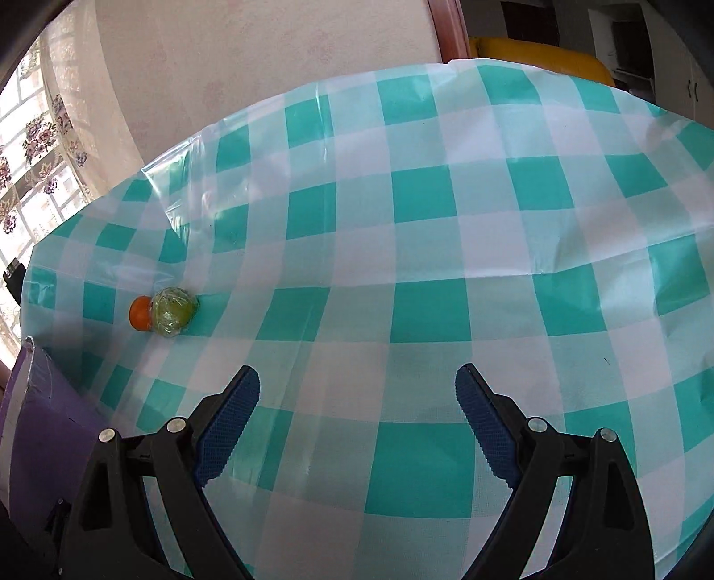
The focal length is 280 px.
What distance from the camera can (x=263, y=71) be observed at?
52.2 cm

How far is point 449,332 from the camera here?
183mm

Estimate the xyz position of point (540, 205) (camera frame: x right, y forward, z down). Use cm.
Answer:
(16.0, 19.4, -8.0)

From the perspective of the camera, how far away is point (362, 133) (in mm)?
257

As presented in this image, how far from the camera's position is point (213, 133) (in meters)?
0.303

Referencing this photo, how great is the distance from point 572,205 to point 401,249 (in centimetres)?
16.7

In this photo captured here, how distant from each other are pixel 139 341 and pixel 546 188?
482mm

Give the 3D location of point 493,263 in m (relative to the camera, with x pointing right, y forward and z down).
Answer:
(0.109, 0.204, -0.027)

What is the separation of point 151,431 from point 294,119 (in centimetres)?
36.2

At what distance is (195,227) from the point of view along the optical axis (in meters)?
0.328

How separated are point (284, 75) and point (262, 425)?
2.530 ft

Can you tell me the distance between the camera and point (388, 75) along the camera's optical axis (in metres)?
0.226

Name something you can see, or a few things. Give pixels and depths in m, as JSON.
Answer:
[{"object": "checked tablecloth", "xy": [429, 312], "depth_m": 0.198}]

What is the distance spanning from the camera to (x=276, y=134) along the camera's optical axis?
0.281 meters

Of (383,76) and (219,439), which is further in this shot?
(383,76)

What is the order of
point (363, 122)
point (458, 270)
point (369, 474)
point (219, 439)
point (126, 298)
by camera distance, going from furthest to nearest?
point (126, 298), point (363, 122), point (458, 270), point (369, 474), point (219, 439)

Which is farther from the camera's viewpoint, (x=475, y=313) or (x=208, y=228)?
(x=208, y=228)

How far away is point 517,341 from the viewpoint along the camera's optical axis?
164 mm
